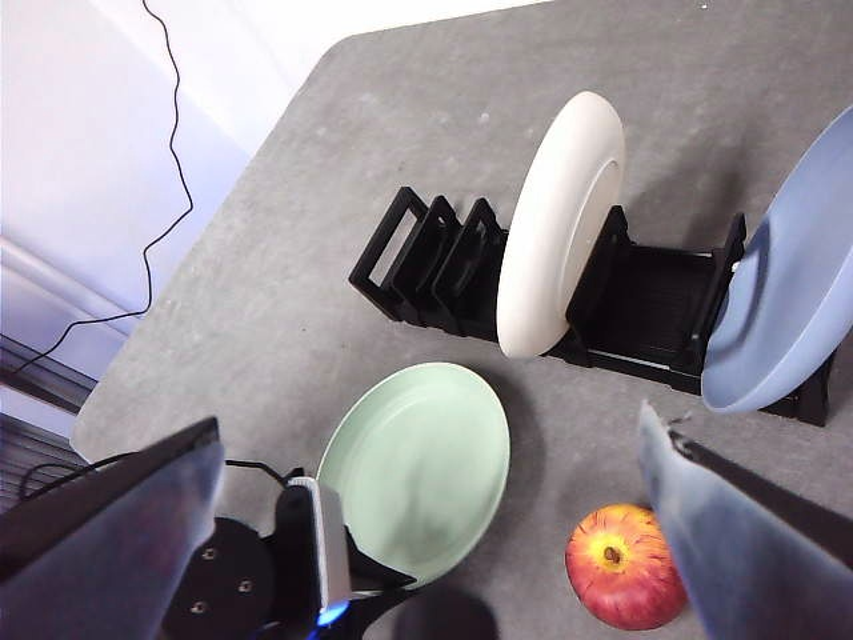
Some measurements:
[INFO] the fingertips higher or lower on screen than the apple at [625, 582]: higher
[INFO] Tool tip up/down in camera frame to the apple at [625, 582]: down
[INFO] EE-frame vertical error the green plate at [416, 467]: down by 24.3 cm
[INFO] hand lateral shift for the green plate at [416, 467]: left by 1.7 cm
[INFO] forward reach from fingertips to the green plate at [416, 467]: 33.2 cm
